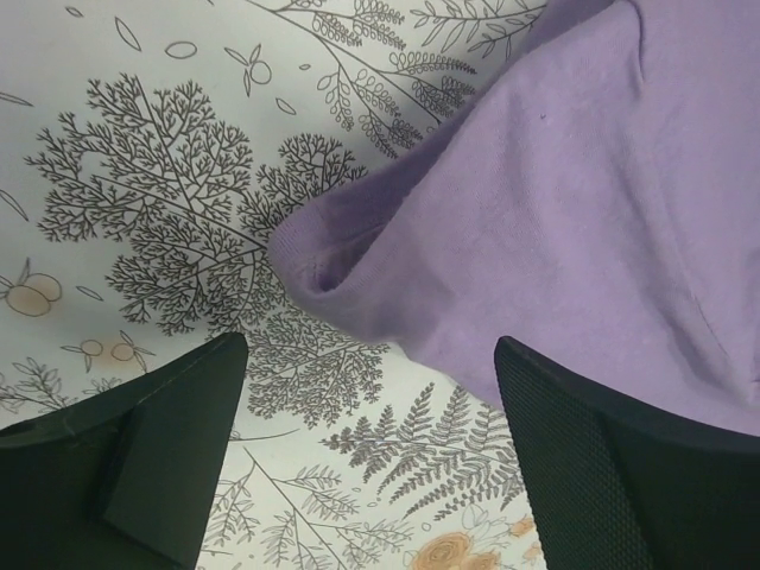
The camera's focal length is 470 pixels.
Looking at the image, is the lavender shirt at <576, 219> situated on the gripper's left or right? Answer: right
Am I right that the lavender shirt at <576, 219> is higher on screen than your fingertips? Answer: yes
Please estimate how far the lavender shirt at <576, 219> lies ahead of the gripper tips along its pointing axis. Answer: 37 millimeters
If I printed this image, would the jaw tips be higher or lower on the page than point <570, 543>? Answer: higher
